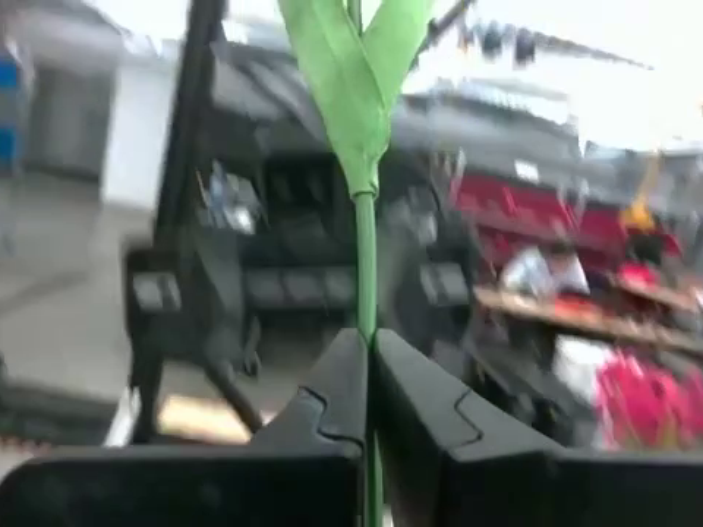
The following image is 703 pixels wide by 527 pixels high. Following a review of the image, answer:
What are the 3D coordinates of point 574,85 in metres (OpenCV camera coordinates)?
(2.026, -1.624, 4.426)

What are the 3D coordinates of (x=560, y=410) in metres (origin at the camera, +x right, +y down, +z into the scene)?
(0.951, 0.676, 2.217)

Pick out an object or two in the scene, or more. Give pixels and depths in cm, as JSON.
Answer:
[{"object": "leaves", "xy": [358, 73], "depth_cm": 11.5}]

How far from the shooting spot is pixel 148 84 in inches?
176.83

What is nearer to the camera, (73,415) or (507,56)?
(73,415)

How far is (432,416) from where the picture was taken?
2.62 inches

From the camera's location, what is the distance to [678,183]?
176.82 inches

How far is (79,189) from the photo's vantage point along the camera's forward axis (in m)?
4.608

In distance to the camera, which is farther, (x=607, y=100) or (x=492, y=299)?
(x=607, y=100)

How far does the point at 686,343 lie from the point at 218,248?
3.861 metres

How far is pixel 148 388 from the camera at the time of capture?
24.14 inches

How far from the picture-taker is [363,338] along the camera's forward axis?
0.099 meters

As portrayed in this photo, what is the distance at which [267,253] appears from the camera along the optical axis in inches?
9.57

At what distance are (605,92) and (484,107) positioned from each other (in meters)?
1.078

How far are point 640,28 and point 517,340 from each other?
2.778 meters

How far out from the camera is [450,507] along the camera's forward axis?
0.057 metres

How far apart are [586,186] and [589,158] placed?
0.838 ft

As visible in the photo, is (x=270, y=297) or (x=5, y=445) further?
(x=5, y=445)
